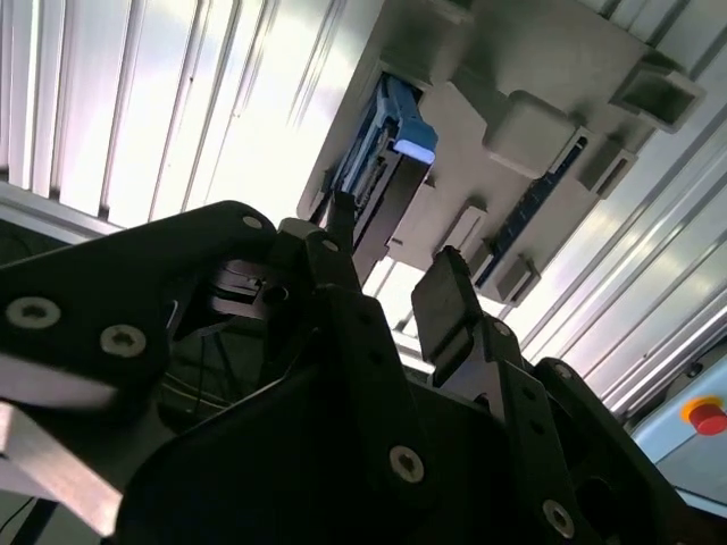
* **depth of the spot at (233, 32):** 30 cm.
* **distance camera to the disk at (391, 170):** 19 cm.
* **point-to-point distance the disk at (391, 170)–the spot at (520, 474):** 14 cm.
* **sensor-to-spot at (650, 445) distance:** 46 cm.
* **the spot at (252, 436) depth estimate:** 7 cm.
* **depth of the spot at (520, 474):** 7 cm.
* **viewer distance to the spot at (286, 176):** 36 cm.
